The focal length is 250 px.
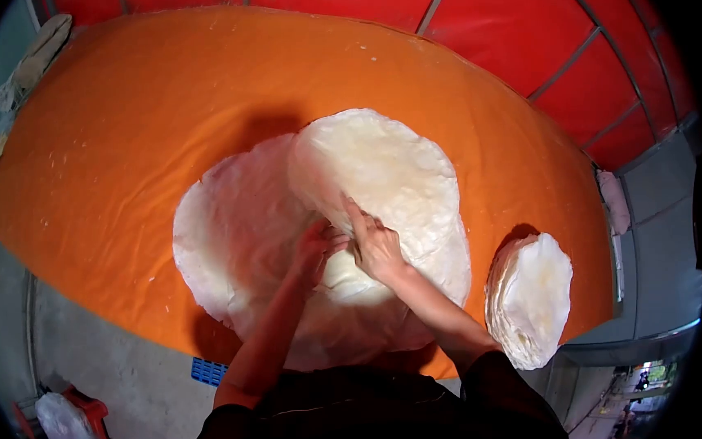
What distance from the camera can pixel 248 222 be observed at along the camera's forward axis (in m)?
0.442

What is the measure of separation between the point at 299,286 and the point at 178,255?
9.72 inches

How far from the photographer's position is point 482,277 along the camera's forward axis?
1.956 feet

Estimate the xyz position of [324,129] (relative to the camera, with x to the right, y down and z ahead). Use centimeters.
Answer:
(-5.6, -19.9, 52.8)

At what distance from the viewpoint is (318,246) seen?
0.371 m

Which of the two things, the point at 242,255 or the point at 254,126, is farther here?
the point at 254,126

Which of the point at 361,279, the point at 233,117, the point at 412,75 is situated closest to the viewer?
the point at 361,279

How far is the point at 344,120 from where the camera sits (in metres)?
0.551

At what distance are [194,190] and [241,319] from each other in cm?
26.9

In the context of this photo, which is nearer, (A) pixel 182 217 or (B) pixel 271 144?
(A) pixel 182 217

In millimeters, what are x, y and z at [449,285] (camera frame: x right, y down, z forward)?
(231, 154, 542)

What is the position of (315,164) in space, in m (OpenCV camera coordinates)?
(-0.065, -0.100, 0.447)

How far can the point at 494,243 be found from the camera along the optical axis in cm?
64.6

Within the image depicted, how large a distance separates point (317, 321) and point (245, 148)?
0.388 metres

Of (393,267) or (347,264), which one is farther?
(347,264)

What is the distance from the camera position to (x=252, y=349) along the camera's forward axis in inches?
11.12

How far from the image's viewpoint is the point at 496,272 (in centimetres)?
59.5

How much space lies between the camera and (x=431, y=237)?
51.7 centimetres

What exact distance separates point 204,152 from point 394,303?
51.4cm

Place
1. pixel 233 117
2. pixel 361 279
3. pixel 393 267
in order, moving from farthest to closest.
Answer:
1. pixel 233 117
2. pixel 361 279
3. pixel 393 267

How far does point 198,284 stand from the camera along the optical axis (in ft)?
1.260

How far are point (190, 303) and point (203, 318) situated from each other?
0.037 metres

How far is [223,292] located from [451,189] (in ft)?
1.736
